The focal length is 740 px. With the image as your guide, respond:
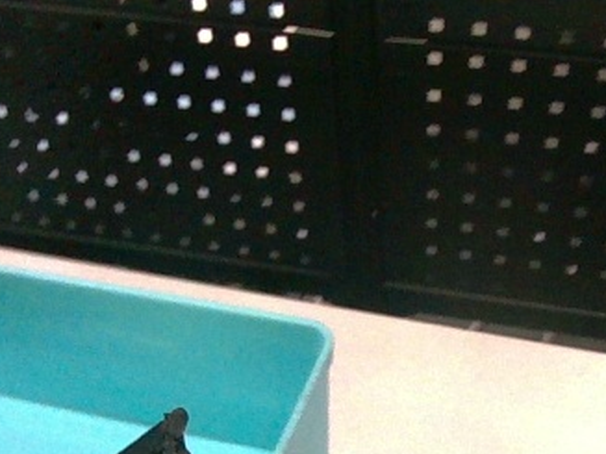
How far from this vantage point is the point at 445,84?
2.216ft

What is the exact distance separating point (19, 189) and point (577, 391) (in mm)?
656

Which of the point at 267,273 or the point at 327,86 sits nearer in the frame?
the point at 327,86

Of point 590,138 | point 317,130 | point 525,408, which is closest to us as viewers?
point 525,408

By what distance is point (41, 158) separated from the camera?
84.1 centimetres

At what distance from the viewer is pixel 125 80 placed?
801mm

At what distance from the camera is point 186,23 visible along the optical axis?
741 millimetres

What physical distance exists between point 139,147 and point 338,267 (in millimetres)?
248

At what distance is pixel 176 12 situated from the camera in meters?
0.739

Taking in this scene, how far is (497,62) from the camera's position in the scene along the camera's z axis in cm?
64.6

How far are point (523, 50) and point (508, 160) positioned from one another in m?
0.109

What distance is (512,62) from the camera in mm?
640

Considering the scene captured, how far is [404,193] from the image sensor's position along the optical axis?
30.00 inches

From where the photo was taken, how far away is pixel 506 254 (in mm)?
756

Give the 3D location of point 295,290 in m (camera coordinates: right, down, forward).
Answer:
(-0.007, 0.074, 0.870)

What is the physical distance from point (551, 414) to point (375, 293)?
1.382ft

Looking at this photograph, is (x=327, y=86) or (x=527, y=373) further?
(x=327, y=86)

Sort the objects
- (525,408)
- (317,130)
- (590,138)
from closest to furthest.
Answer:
(525,408)
(590,138)
(317,130)

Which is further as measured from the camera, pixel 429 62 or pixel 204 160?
pixel 204 160

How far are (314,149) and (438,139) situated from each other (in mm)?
134

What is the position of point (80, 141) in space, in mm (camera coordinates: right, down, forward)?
(-232, -89, 849)

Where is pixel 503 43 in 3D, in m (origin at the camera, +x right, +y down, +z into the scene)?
(0.173, -0.159, 0.635)

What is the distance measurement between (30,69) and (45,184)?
12.4 cm
